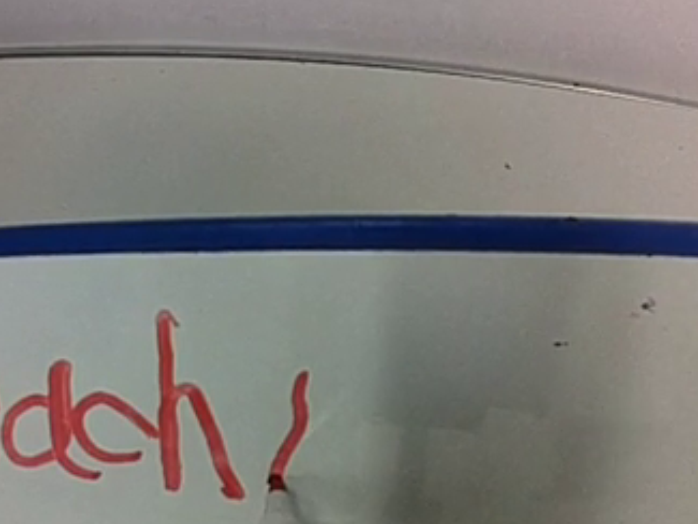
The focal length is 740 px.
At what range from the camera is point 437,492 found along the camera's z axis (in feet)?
0.450

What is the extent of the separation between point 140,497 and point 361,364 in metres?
0.056

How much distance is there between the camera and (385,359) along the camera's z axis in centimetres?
13.1

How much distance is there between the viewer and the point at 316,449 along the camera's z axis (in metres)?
0.137

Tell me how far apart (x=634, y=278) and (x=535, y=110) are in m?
0.385

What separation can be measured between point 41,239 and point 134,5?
547mm

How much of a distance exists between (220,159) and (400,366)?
14.35 inches

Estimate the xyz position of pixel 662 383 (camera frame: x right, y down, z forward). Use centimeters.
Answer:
(5.8, 2.1, 12.7)

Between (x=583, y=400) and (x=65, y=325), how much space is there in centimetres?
9.9

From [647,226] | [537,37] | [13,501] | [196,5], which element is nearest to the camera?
[647,226]

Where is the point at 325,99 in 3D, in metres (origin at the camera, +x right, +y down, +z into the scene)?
(-0.015, -0.114, 0.512)

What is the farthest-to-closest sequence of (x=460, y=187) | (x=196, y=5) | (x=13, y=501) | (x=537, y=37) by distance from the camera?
1. (x=196, y=5)
2. (x=537, y=37)
3. (x=460, y=187)
4. (x=13, y=501)

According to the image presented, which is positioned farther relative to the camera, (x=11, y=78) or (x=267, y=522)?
(x=11, y=78)

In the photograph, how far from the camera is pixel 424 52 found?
573 millimetres

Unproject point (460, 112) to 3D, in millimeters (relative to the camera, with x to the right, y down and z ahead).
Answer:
(75, -100, 488)

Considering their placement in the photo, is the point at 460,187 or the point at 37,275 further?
the point at 460,187

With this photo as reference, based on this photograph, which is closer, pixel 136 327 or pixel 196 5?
pixel 136 327

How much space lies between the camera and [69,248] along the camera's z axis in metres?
0.133

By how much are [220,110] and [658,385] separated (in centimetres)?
43.5

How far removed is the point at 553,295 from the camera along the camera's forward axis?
0.126m

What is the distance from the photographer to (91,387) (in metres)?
0.139

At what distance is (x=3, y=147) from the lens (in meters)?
0.520

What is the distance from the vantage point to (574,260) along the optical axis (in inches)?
4.87
